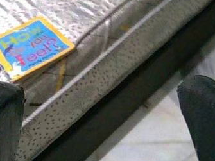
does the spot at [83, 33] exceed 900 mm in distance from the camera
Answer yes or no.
no
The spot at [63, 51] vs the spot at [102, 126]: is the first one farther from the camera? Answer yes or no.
no
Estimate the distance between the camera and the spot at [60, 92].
The distance from the camera to the spot at [60, 92] is 597 mm.
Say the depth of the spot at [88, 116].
The spot at [88, 116] lies at roughly 720 mm from the camera.
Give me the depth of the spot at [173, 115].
The camera sees the spot at [173, 115] at a depth of 866 mm.
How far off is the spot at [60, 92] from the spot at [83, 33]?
The distance from the spot at [83, 33] to the spot at [60, 92] is 148 mm.
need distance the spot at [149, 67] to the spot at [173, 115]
distance from the spot at [149, 67] to the spot at [173, 115] is roughly 189 mm
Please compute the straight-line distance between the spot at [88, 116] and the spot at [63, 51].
A string stretched from the spot at [88, 116] to the spot at [63, 51] would measure 223 mm.
